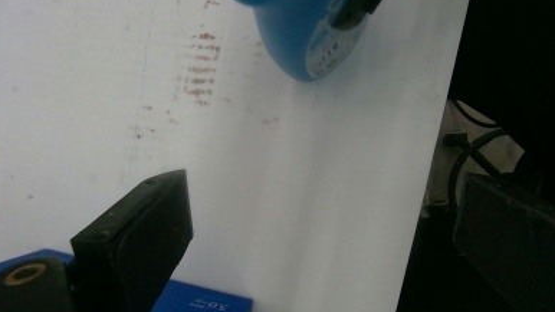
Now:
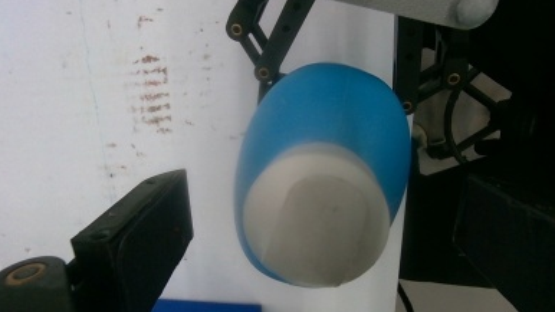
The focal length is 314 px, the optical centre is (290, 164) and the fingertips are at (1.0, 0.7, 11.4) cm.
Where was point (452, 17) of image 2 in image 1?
out of view
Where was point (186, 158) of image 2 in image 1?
[215, 134]
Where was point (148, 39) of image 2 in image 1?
[210, 19]
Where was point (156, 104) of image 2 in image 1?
[201, 77]
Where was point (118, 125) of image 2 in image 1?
[160, 90]
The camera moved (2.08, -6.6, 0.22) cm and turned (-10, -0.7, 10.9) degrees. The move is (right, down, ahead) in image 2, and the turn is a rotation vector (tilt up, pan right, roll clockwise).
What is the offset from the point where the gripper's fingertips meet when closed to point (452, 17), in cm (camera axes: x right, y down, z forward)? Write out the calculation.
Match in image 1: out of view, so can't triangulate
Depth by eye: about 12.0 cm
Right of the camera = (x - centre x) * depth / focal length = (452 - 290) * 12.0 / 314 = 6.2 cm
Down from the camera = (y - centre y) * depth / focal length = (17 - 164) * 12.0 / 314 = -5.6 cm
Offset = (right, down, depth) - fingertips = (6.2, -5.6, 12.0) - (1.0, 0.7, 11.4) = (5.2, -6.3, 0.6) cm
Between the fingers? no
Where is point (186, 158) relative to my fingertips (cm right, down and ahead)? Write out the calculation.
Match in image 1: (215, 134)
Lens distortion: small
With the camera's turn undone = (215, 134) rotated by (10, 0.7, -10.9) degrees = (207, 93)
Shift in y = 93 - 158 = -65 px
Pixels from centre = 93 - 164 = -71 px
Depth = (focal length * move down - pixels from centre * move ahead) / shift = (314 * (-6.6) - (-71) * 0.22) / (-65) = (-2072.4 - (-15.62)) / (-65) = -2056.78 / (-65) = 31.6 cm
Right of the camera: about -10.6 cm
Down from the camera: about -0.6 cm
Offset = (right, down, depth) - fingertips = (-10.6, -0.6, 31.6) - (1.0, 0.7, 11.4) = (-11.6, -1.3, 20.2) cm
Between the fingers? no
